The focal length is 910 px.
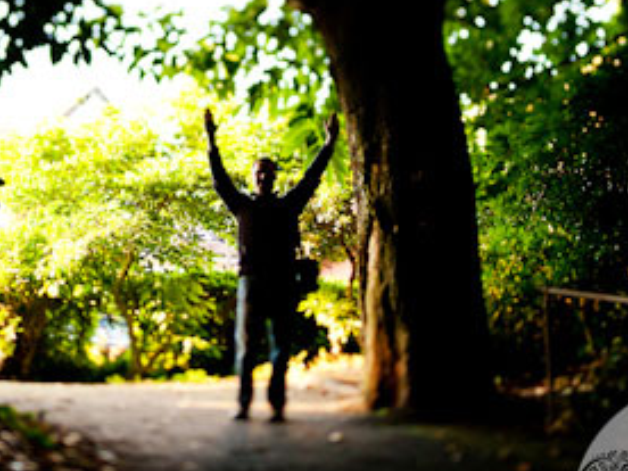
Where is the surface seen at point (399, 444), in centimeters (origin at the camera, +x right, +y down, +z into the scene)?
(51, 128, 575)

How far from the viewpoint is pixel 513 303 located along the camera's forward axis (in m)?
9.09

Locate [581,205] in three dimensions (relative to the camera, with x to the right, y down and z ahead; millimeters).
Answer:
(2527, -290, 9126)

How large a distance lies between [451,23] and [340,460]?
4.44 meters

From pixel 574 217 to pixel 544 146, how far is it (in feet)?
2.43

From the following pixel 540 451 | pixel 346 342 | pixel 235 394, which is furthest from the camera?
pixel 346 342

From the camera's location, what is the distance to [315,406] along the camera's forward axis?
23.5 ft

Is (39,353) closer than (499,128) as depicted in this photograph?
No

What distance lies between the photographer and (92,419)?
626 cm

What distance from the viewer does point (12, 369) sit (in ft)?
55.6

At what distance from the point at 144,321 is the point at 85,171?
3148 mm

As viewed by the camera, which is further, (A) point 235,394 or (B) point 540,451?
(A) point 235,394

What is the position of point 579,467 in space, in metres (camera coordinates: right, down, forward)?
(1.46, 1.30, 5.38)

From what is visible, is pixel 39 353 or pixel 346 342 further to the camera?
pixel 39 353

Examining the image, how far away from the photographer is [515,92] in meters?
8.88

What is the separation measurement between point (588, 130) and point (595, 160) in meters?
0.29

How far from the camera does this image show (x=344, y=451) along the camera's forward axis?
560 cm

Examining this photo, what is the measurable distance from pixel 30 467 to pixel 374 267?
292cm

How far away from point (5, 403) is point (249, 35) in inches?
183

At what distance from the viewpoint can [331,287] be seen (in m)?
12.6

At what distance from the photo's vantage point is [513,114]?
9137mm

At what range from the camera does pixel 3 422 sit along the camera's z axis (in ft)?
19.2

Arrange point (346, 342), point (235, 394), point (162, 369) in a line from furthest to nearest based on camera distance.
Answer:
point (162, 369)
point (346, 342)
point (235, 394)
